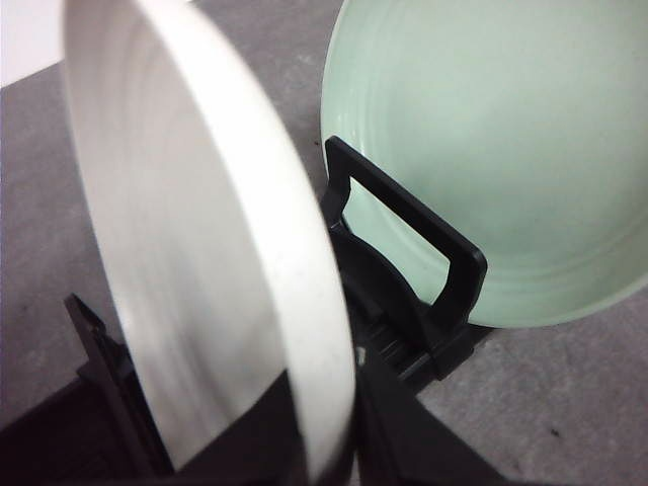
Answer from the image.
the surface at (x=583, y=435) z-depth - 215 mm
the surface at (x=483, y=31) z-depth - 235 mm
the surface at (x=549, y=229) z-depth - 226 mm
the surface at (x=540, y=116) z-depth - 223 mm
